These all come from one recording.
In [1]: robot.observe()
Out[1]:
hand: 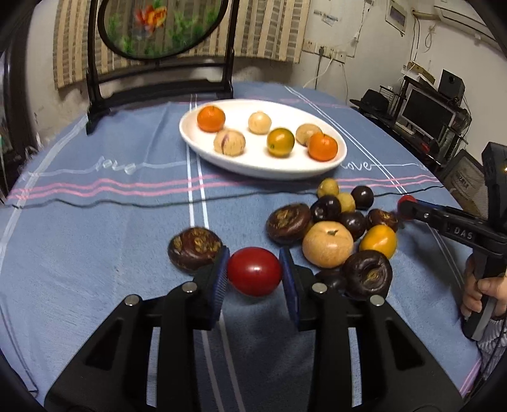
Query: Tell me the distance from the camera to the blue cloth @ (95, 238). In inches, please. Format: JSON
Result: {"result_in": 5.5}
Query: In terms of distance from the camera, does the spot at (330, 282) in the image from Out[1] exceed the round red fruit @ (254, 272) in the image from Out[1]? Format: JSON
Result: {"result": true}
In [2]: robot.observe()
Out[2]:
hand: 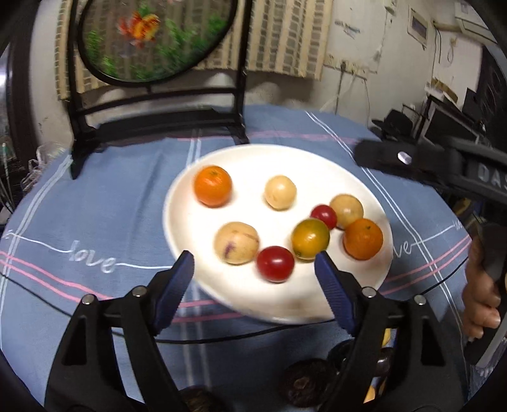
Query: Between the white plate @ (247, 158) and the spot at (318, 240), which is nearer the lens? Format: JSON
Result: {"result": "spot at (318, 240)"}
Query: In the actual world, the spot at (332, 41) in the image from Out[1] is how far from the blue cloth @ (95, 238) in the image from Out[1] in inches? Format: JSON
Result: {"result_in": 57.4}
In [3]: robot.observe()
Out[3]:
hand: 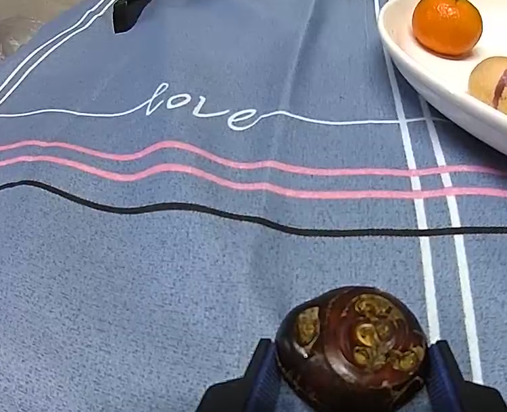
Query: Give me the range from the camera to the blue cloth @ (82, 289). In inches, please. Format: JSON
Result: {"result_in": 5.9}
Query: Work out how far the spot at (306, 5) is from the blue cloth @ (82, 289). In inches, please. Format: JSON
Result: {"result_in": 11.5}
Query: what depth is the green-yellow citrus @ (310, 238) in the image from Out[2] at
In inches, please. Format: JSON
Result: {"result_in": 6.4}
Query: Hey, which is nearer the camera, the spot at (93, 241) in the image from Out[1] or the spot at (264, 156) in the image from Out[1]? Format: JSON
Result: {"result": "spot at (93, 241) in the image from Out[1]"}
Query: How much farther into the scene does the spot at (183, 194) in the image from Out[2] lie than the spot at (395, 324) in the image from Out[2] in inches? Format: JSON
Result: {"result_in": 6.1}
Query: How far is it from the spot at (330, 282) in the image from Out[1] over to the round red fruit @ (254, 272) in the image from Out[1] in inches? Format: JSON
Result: {"result_in": 2.5}
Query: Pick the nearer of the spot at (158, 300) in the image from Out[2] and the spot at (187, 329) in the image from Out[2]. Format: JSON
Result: {"result": "spot at (158, 300) in the image from Out[2]"}
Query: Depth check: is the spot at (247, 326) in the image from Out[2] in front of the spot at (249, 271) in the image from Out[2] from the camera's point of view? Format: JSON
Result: {"result": true}
